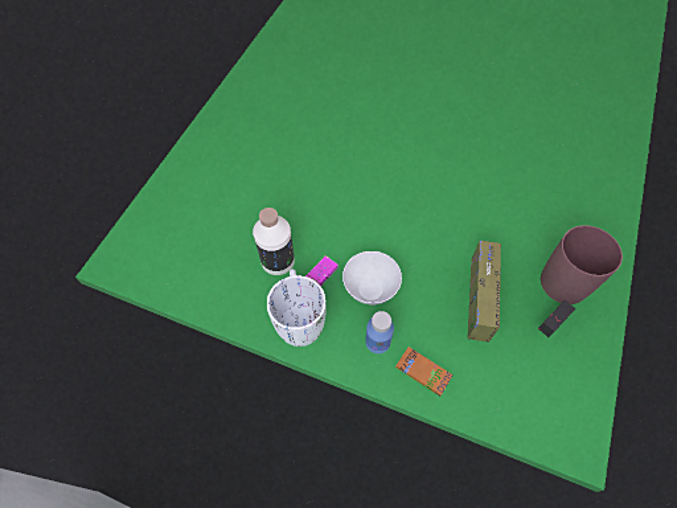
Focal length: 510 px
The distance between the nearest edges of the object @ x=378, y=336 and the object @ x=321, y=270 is 122 mm.
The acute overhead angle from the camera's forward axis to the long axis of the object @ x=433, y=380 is 55 degrees.
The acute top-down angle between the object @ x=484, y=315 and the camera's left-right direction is 80 degrees.
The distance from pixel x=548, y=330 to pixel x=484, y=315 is 127 mm.
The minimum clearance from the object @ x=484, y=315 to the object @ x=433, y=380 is 73 mm.
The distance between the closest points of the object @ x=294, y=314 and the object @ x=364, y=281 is 46 mm.
